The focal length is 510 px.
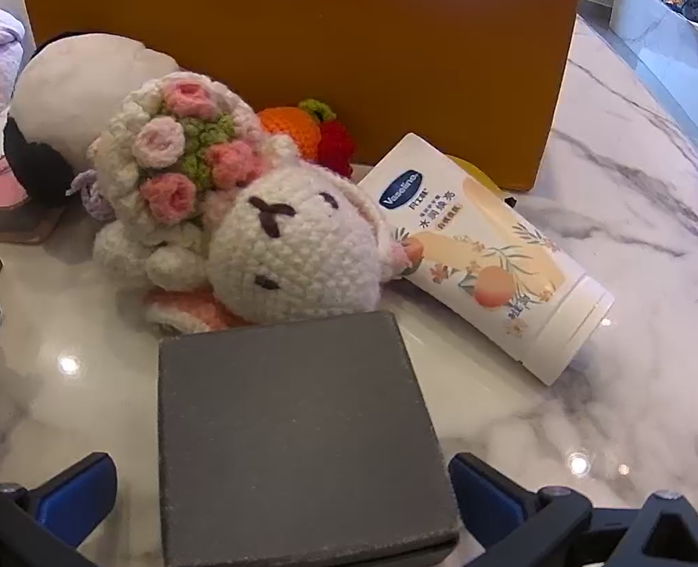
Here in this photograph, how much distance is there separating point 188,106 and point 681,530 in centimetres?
17.2

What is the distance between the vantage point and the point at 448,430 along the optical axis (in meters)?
0.168

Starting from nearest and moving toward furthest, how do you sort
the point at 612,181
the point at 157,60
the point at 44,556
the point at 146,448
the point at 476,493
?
the point at 44,556
the point at 476,493
the point at 146,448
the point at 157,60
the point at 612,181

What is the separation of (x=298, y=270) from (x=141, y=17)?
0.175 meters

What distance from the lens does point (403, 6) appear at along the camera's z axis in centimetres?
20.9

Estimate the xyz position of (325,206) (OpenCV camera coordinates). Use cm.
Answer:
(-0.7, -2.5, 16.3)

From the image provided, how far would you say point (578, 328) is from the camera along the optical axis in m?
0.170

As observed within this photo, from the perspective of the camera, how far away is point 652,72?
5.871 ft

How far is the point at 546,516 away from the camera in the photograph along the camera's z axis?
78mm

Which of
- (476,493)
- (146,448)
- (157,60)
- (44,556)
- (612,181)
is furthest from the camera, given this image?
(612,181)

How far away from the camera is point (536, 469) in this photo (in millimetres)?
159

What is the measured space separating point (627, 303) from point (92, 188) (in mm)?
244

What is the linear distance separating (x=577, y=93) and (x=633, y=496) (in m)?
0.349

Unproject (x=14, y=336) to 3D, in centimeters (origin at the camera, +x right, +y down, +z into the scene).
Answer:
(-14.0, 2.0, 18.5)

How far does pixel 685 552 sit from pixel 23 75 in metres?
0.285

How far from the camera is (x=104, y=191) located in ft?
0.542

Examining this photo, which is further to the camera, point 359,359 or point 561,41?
point 561,41

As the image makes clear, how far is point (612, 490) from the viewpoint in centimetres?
15.3

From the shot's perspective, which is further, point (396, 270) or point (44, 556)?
point (396, 270)

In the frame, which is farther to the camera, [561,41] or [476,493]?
[561,41]

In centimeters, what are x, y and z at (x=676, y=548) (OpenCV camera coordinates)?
(6.0, 4.3, 6.8)

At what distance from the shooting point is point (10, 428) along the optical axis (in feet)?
0.507

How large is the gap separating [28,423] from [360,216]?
0.142m
